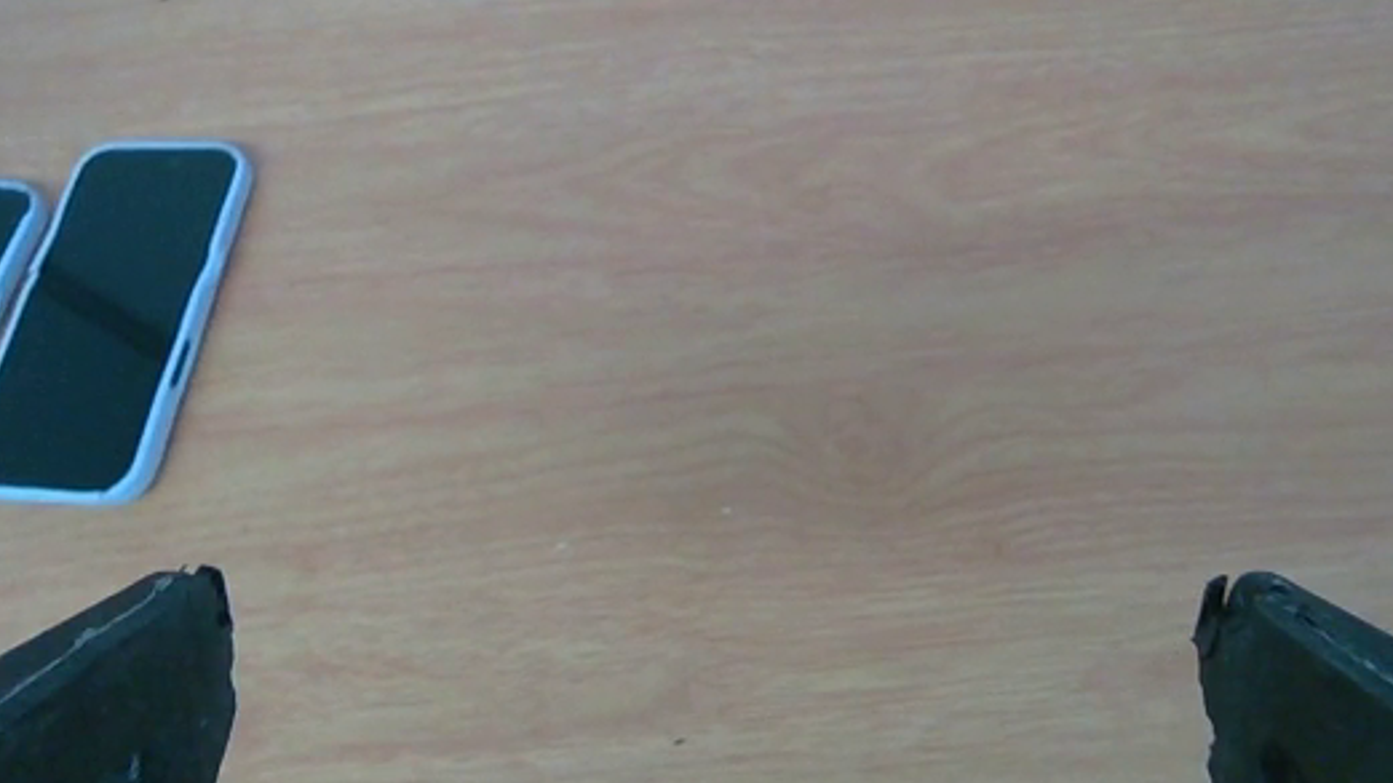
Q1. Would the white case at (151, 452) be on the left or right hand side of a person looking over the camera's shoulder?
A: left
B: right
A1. A: left

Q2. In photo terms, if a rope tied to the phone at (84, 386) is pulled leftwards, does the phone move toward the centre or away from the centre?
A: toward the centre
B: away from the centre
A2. B: away from the centre

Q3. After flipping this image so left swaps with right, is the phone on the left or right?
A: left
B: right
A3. B: right

